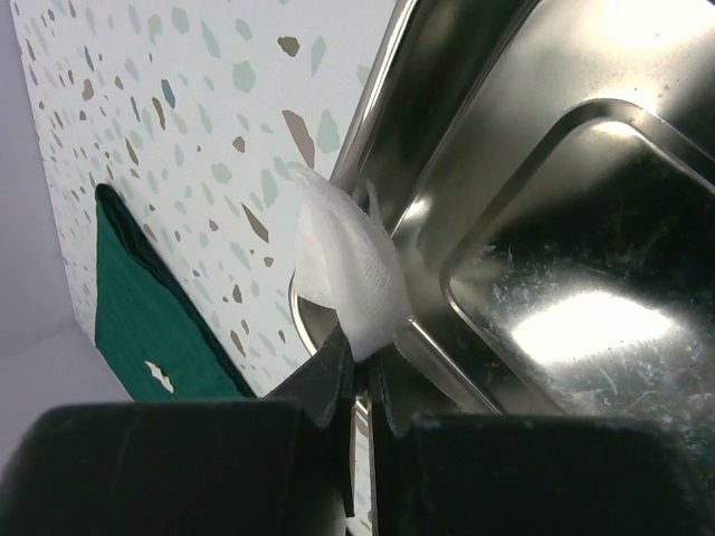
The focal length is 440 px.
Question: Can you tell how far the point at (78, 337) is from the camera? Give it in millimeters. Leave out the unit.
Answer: 936

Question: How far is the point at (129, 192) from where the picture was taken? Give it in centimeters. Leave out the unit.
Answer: 36.3

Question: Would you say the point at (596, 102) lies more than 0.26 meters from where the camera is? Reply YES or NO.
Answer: NO

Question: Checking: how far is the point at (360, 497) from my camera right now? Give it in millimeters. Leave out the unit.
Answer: 322

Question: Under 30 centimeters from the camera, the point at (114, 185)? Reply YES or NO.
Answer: NO

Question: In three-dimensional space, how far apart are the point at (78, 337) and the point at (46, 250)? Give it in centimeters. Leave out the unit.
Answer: 35.1

